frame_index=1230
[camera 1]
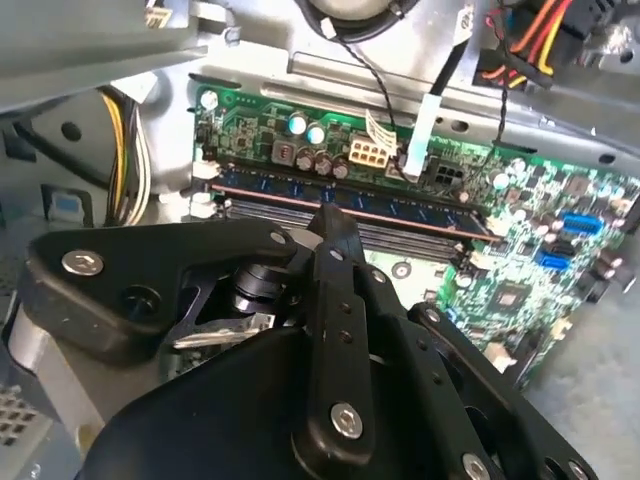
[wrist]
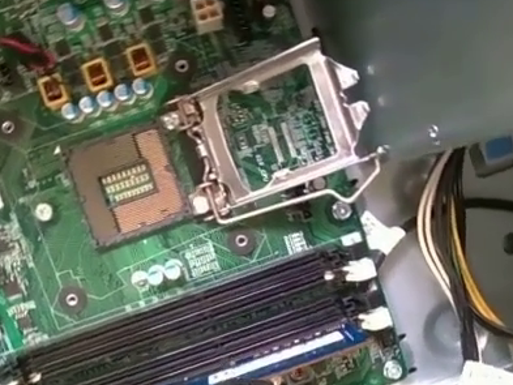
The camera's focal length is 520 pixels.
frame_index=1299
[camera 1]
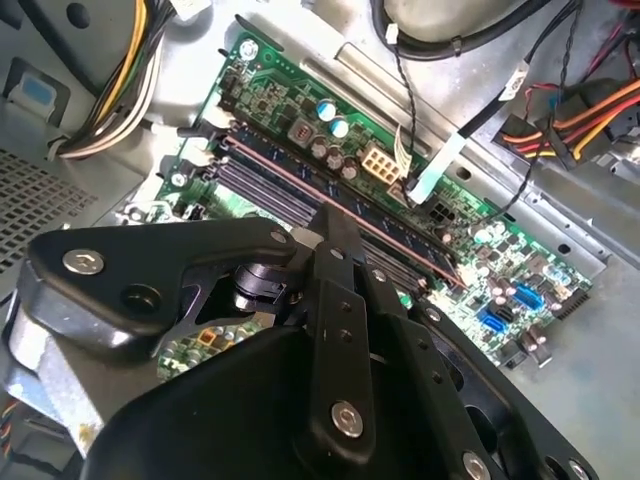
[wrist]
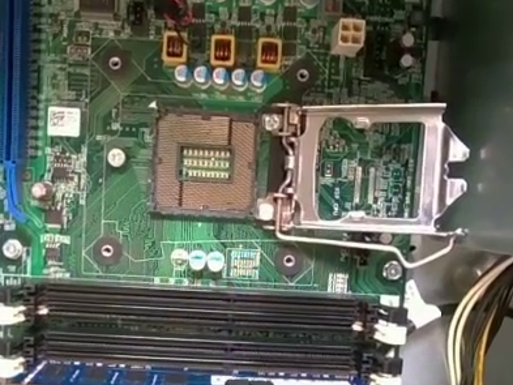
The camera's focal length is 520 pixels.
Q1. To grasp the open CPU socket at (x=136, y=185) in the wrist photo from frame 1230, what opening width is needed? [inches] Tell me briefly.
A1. My estimate is 1.5 inches.

